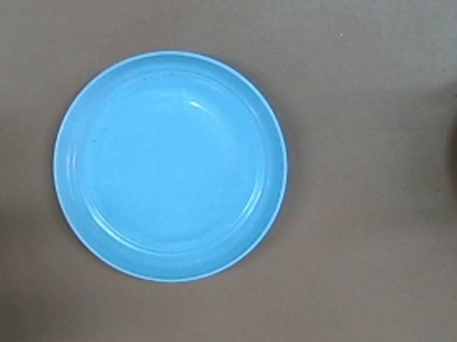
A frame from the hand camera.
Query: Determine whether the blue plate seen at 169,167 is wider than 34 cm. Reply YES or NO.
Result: NO
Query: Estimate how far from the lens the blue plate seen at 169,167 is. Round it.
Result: around 54 cm
